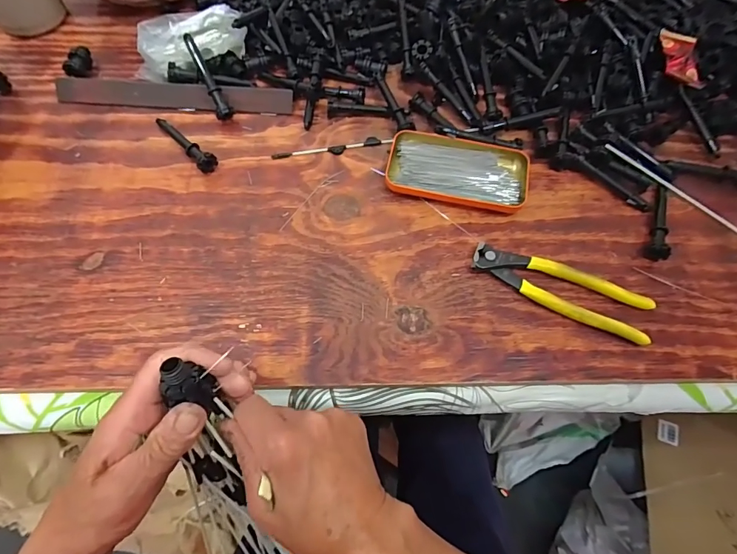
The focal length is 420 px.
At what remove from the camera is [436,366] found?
36.4 cm

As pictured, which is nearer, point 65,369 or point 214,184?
point 65,369

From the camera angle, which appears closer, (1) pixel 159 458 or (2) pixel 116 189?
(1) pixel 159 458

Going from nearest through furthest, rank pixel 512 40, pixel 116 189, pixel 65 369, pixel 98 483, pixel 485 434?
pixel 98 483 → pixel 65 369 → pixel 116 189 → pixel 512 40 → pixel 485 434

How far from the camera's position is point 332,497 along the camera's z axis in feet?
0.806

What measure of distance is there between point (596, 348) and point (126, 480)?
1.231 feet

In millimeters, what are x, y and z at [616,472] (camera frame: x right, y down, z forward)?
(576, 453, 970)

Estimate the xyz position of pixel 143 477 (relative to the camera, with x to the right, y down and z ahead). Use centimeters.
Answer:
(-12.8, 11.4, 23.8)

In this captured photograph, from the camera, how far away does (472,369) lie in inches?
14.24

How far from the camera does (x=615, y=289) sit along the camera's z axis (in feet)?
1.265

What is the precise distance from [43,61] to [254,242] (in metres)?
0.388

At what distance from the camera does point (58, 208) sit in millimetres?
424

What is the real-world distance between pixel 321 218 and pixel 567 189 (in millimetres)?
267

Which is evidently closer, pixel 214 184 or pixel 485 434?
pixel 214 184

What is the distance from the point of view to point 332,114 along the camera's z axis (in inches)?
18.94

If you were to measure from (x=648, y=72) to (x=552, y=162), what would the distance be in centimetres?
18.2

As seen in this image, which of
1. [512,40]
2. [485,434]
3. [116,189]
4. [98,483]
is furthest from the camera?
[485,434]

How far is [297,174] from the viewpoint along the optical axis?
44.9cm

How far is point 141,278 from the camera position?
15.41 inches

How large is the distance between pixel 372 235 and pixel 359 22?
0.291 metres

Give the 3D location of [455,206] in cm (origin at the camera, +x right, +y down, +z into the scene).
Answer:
(9.1, -7.4, 43.5)

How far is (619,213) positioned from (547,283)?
4.97 inches

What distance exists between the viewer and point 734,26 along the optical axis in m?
0.558
